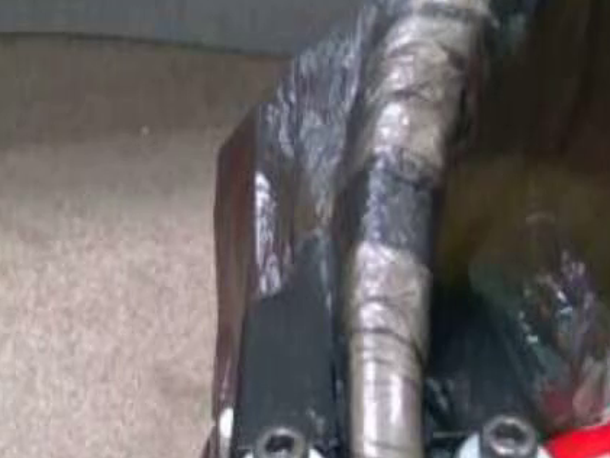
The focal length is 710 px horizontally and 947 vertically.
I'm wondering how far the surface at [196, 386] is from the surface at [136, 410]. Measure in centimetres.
Around 4.4 cm, point to point.

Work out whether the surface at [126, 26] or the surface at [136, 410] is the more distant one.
The surface at [126, 26] is deeper.

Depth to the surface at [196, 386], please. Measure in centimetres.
51.0 cm, roughly.

